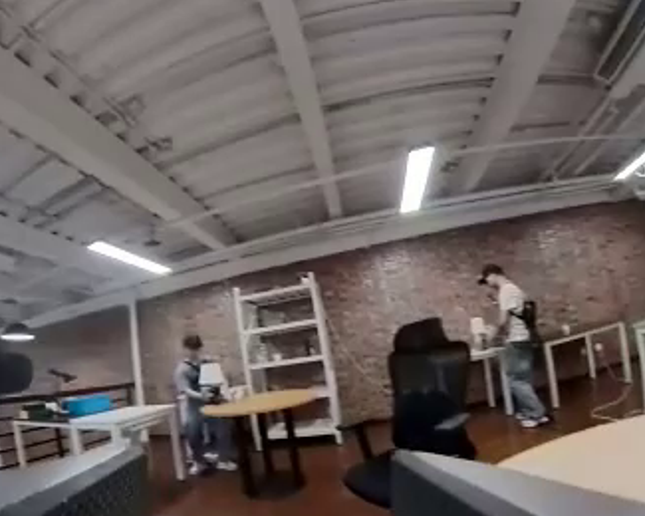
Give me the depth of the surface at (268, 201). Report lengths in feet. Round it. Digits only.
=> 12
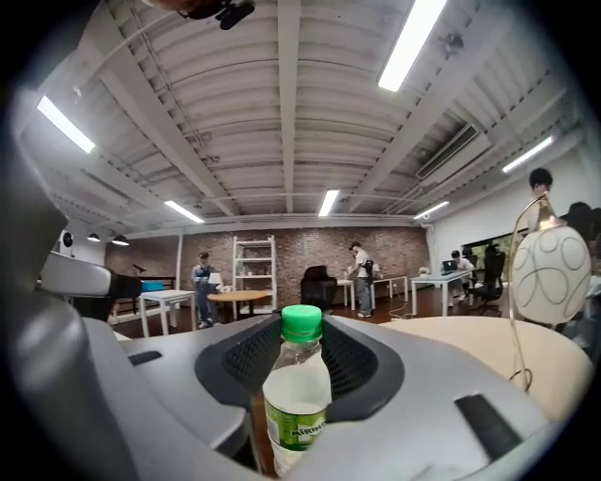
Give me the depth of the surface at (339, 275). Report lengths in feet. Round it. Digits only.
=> 14
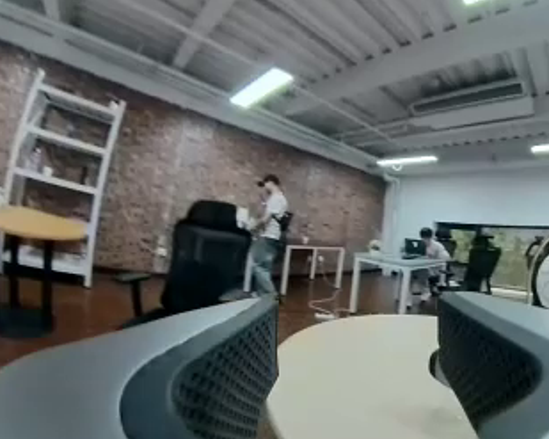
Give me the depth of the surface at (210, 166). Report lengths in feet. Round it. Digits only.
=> 14
